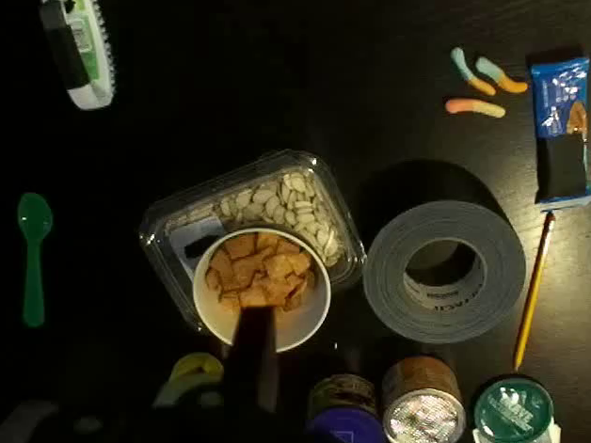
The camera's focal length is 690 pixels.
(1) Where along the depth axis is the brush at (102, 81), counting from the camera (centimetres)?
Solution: 59.2 cm
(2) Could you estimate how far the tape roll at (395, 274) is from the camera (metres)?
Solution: 0.669 m
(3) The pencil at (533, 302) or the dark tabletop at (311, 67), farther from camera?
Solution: the pencil
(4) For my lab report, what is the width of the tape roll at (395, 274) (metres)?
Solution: 0.156 m
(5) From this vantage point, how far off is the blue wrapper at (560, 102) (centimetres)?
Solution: 62.0 cm
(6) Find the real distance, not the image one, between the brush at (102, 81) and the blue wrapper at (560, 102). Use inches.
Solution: 15.9 in
